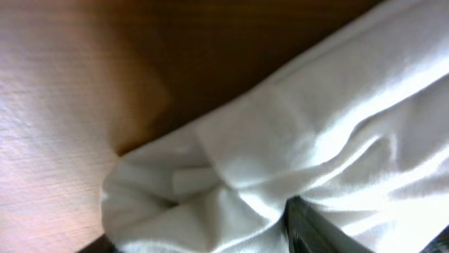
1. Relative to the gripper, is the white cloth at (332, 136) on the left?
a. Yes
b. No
b
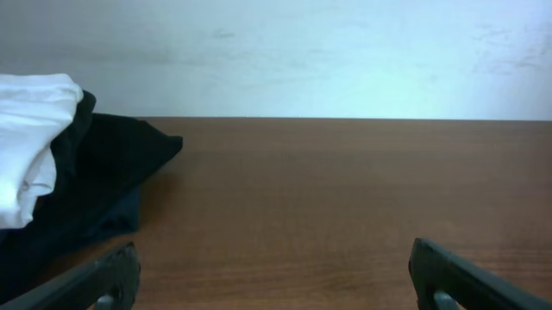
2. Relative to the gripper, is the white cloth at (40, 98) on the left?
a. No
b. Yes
b
